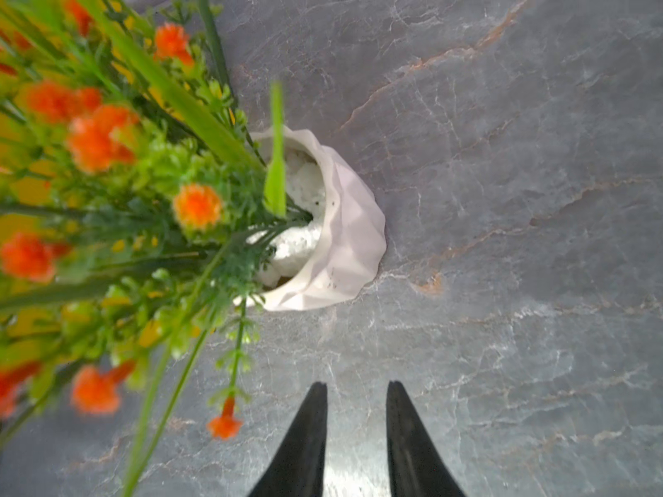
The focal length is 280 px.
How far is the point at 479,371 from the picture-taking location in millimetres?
159

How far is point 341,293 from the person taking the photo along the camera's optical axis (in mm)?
156

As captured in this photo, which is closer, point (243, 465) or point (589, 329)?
point (589, 329)

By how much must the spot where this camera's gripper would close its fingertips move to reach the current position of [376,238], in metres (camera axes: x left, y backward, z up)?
(-0.019, -0.070, 0.054)

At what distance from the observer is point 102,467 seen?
0.280 metres

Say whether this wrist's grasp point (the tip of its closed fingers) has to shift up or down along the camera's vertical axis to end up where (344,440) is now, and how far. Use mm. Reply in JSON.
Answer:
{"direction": "down", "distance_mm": 70}

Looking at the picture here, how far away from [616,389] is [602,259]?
6.2 centimetres

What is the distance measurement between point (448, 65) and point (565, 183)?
10.5cm

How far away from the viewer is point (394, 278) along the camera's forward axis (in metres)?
0.185

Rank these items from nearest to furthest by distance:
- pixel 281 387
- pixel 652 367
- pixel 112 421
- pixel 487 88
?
pixel 652 367, pixel 487 88, pixel 281 387, pixel 112 421

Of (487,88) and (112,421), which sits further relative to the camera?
(112,421)

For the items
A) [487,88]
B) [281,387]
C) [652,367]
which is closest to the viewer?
[652,367]

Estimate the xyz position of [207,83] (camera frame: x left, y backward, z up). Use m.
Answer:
(0.037, -0.085, 0.046)

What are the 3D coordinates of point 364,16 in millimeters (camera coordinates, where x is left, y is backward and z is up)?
(-27, -216, 172)

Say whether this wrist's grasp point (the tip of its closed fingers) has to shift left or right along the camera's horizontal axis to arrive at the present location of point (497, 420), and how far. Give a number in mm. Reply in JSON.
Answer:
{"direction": "right", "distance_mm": 86}

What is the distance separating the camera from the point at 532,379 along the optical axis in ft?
0.483

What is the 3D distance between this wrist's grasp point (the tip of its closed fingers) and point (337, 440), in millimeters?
118

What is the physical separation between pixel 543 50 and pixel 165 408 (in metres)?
0.380

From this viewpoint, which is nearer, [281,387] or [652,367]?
[652,367]

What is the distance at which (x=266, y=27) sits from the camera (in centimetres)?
25.6

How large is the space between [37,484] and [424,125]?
1.606 feet

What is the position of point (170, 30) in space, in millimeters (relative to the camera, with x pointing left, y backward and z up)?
(40, -71, 50)

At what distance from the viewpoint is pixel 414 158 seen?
0.188 meters

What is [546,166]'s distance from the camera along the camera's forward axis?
0.505 ft

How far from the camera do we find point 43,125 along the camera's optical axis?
0.062 metres

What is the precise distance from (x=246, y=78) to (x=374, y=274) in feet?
0.680
